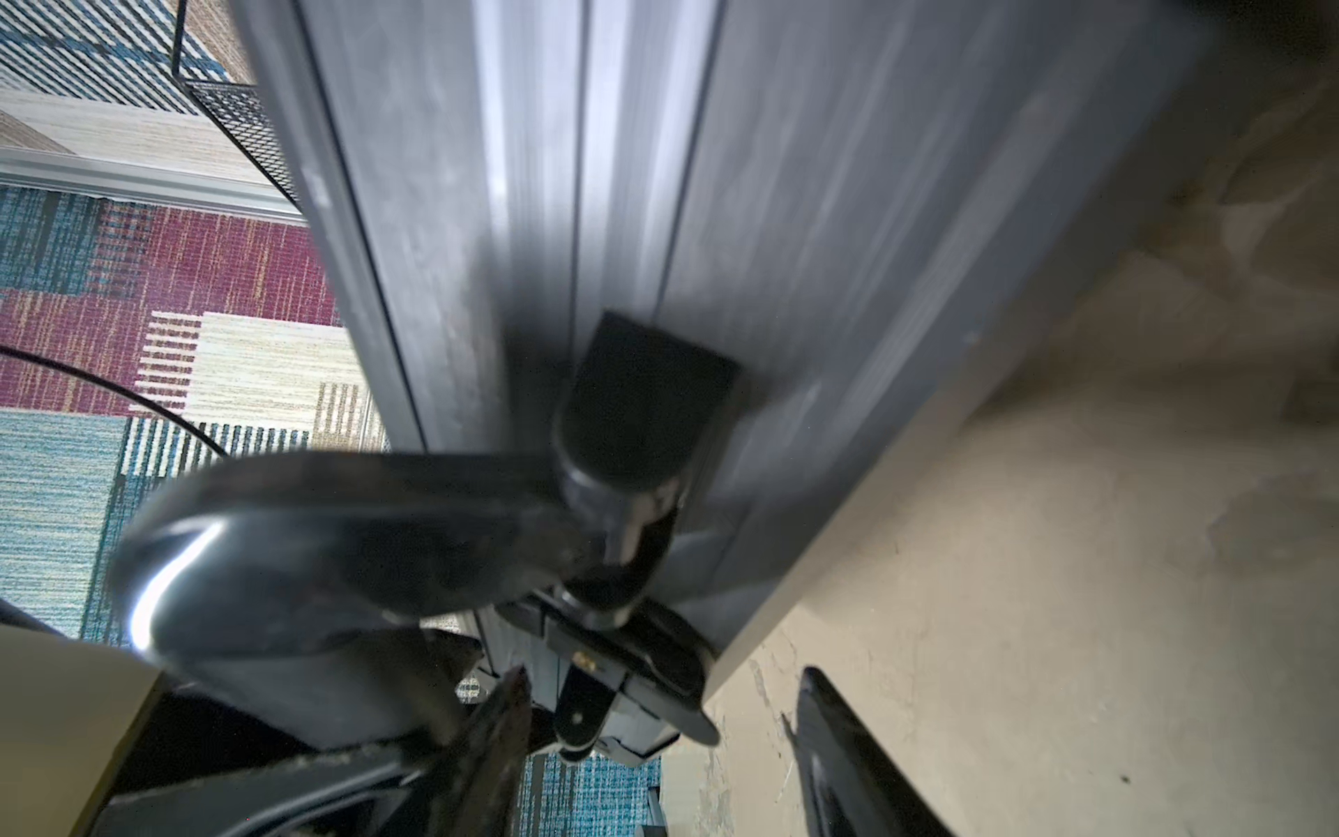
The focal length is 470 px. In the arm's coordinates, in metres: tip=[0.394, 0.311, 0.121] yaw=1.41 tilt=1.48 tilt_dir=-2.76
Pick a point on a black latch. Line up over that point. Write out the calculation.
Black latch: pixel (630, 682)
Where the gripper would land: (665, 683)
Gap right in the picture ≈ -0.006 m
Gap up in the picture ≈ 0.000 m
Picture right, in the arm's axes = (cos(yaw), sin(yaw)) = (cos(1.41), sin(1.41)) = (0.160, 0.987)
Picture up, in the arm's axes = (-sin(yaw), cos(yaw)) = (-0.987, 0.160)
Move = gap right × picture right + gap up × picture up = -0.006 × (0.160, 0.987) + 0.000 × (-0.987, 0.160) = (-0.001, -0.006) m
Target = tip + move = (0.394, 0.311) + (-0.001, -0.006) = (0.393, 0.305) m
Length of the move = √((-0.001)² + (-0.006)²) = 0.006 m
Lined up already (within 0.02 m)? 0.006 < 0.02, so yes
